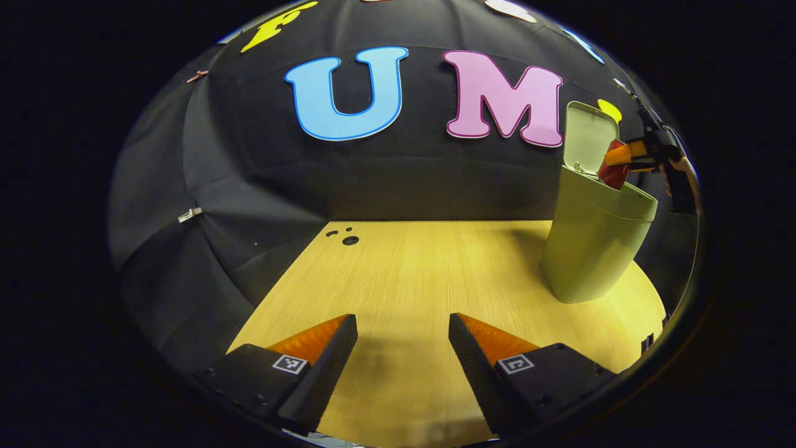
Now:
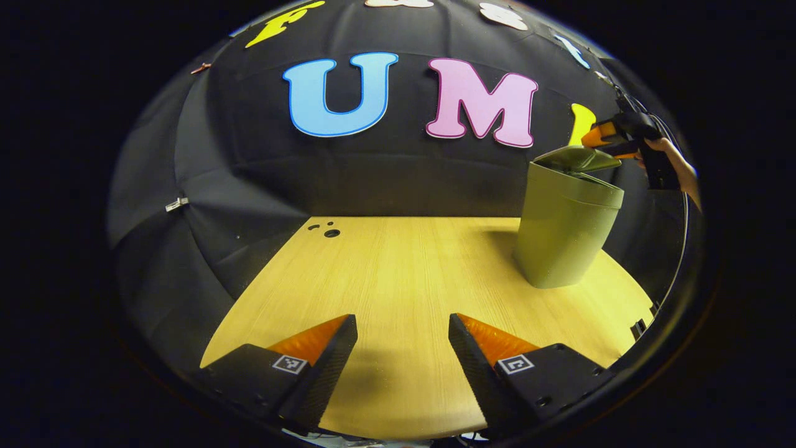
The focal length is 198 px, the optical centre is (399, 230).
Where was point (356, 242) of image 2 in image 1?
[376, 249]
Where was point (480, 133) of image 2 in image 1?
[506, 132]
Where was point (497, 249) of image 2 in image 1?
[524, 256]
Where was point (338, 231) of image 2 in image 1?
[357, 238]
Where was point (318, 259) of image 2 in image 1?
[337, 265]
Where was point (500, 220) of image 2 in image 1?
[528, 224]
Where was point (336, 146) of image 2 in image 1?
[350, 149]
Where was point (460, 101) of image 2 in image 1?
[482, 97]
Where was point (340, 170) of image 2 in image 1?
[356, 175]
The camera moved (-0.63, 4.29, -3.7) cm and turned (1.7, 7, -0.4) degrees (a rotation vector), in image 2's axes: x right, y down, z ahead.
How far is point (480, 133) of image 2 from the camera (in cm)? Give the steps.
In image 1: (506, 132)
Lens distortion: too large to triangulate
Depth ≈ 48.7 cm
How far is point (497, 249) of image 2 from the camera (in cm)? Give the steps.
In image 1: (524, 256)
Lens distortion: too large to triangulate
Depth ≈ 52.9 cm
